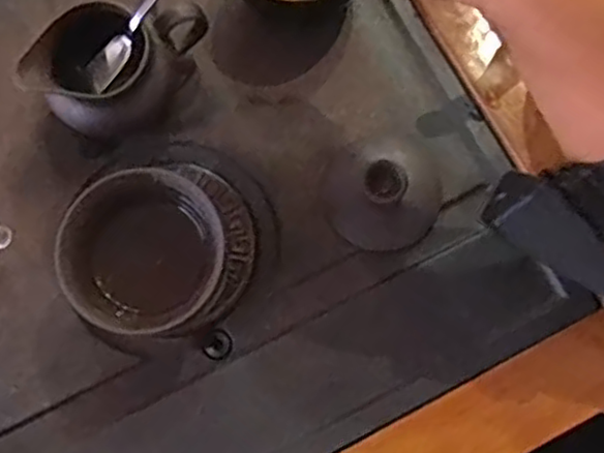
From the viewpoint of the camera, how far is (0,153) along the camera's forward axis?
428 mm

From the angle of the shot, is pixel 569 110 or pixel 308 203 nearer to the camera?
pixel 569 110

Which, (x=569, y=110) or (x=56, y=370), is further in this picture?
(x=56, y=370)

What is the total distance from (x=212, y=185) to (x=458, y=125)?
0.493 ft

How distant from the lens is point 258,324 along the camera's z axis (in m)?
0.408

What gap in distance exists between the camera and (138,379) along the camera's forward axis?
398 mm

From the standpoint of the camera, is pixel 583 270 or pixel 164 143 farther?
pixel 164 143

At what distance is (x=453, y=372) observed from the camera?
0.388m

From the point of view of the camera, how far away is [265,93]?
1.407 feet

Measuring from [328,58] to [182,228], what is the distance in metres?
0.141

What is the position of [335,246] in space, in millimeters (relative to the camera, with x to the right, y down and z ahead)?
(19, 12, 409)

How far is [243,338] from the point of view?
40.7cm

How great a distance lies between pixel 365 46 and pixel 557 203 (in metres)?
0.176

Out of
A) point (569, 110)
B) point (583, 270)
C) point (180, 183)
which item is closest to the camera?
point (569, 110)

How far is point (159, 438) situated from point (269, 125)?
7.46 inches

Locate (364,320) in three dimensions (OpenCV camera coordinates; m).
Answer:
(0.035, 0.052, 0.396)

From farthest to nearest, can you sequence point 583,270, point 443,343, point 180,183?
point 443,343, point 180,183, point 583,270

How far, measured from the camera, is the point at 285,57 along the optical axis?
0.433 metres

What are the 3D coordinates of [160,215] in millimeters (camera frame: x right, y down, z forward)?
(-74, -6, 371)

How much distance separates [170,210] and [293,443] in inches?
5.53

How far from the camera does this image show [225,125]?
0.427 metres

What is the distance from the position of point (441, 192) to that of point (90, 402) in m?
0.232

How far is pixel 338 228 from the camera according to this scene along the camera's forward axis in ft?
1.347
